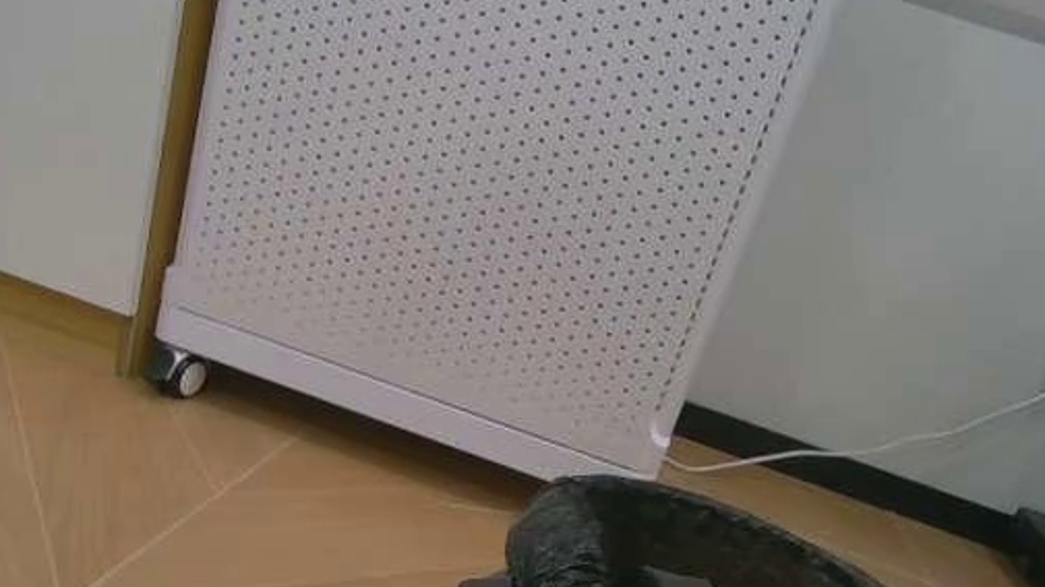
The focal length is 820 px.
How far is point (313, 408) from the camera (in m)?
0.98
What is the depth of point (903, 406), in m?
1.26
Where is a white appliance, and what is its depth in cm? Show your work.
Pixel: (493, 125)
Endpoints: (204, 98), (759, 200)
Apparent size = sqrt((759 - 204)**2 + (200 - 98)**2) = 564 px
True size ~ 54.9 cm
Depth = focal length * true size / apparent size = 820 * 54.9 / 564 = 79.8 cm
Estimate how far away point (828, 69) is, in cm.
113.1
